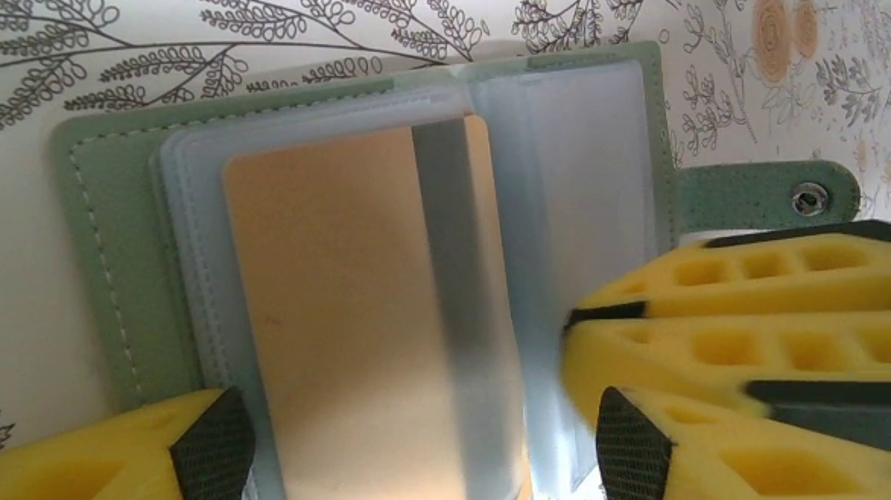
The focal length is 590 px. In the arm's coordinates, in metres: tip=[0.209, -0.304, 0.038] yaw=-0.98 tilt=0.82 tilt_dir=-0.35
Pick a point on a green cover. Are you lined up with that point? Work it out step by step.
Green cover: at (105, 151)
Going straight down, the gripper lands at: (371, 394)
Gap right in the image ≈ -0.040 m
Gap up in the image ≈ 0.041 m
Image right, in the arm's axes = (cos(yaw), sin(yaw)) = (cos(-0.98), sin(-0.98)) = (0.557, -0.830)
Image up, in the arm's axes = (-sin(yaw), cos(yaw)) = (0.830, 0.557)
Move = gap right × image right + gap up × image up = -0.040 × (0.557, -0.830) + 0.041 × (0.830, 0.557) = (0.012, 0.056) m
Goal = tip + move = (0.209, -0.304) + (0.012, 0.056) = (0.221, -0.248) m
Distance to move = √(0.012² + 0.056²) = 0.057 m
Lined up (within 0.02 m)? 0.057 ≥ 0.02, so no
